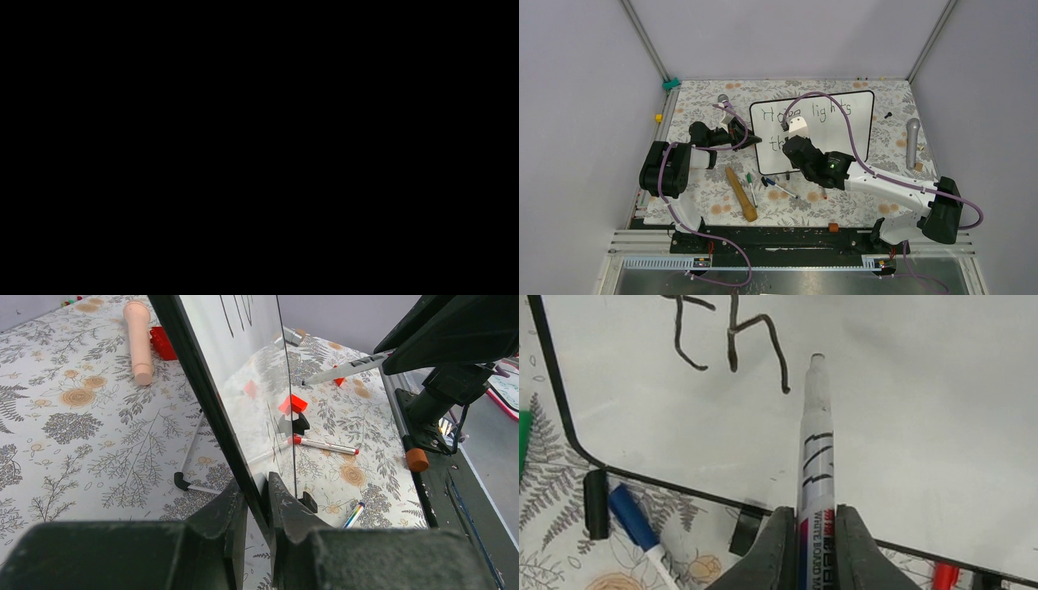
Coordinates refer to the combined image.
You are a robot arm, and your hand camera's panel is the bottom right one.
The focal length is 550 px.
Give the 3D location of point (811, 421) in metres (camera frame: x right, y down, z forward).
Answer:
(0.009, -0.006, 0.151)

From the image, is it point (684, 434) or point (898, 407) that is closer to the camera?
point (898, 407)

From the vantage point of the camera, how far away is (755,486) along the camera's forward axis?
0.31 m

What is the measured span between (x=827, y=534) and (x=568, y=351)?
7.07 inches

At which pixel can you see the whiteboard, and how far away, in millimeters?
[1037, 396], 208 millimeters

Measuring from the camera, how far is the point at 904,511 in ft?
0.96

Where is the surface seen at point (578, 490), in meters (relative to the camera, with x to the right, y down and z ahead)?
(-0.121, 0.029, 0.343)

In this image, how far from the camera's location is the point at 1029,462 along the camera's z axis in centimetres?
23.8

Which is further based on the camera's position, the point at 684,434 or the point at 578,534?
the point at 578,534

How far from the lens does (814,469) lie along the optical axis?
13.7 centimetres

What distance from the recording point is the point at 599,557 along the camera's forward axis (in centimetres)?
33.6

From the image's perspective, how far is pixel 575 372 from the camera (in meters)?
0.26

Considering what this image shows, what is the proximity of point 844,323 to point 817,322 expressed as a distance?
10 mm

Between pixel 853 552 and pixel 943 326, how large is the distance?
11.8 cm

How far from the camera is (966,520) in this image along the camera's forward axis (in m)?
0.29

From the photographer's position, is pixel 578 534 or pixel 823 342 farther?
pixel 578 534

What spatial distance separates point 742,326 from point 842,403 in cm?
5.5

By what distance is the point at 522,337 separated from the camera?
358mm

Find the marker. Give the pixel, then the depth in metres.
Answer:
(814, 428), 0.148 metres
